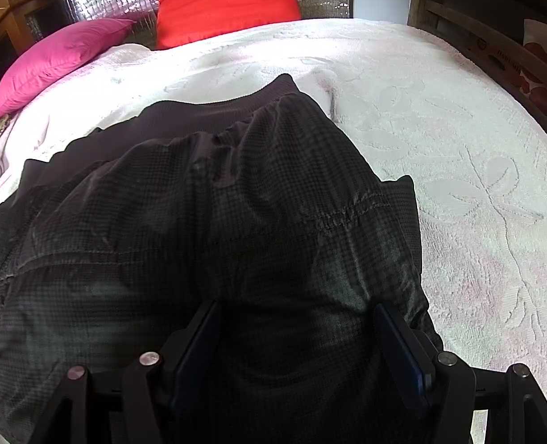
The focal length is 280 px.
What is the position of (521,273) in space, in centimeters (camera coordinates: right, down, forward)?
(17.4, 3.5, 13.4)

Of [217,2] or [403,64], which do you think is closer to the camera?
[403,64]

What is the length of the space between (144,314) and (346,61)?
374 mm

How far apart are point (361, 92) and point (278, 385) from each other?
0.286 meters

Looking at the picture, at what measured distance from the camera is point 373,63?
31.7 centimetres

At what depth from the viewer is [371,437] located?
82 mm

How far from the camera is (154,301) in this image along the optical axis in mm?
115

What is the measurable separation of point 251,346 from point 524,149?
32.6cm

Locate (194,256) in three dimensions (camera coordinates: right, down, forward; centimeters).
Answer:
(-3.5, 1.5, 11.9)

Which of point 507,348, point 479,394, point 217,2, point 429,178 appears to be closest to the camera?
point 479,394

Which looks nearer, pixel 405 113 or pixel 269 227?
pixel 269 227

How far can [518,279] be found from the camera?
0.434 ft

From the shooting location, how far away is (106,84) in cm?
45.9

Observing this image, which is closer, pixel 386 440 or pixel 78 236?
pixel 386 440

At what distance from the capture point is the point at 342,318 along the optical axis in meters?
0.108

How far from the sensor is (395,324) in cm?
8.8

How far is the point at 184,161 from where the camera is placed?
140mm

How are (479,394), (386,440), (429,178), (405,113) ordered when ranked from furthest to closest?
1. (405,113)
2. (429,178)
3. (386,440)
4. (479,394)

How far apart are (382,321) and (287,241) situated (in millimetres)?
50

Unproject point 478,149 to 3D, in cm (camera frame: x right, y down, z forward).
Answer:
(19.3, -7.2, 20.3)

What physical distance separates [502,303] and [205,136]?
0.213 metres

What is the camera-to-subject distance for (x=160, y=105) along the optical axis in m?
0.231

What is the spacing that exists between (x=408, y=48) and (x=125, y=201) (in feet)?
1.527
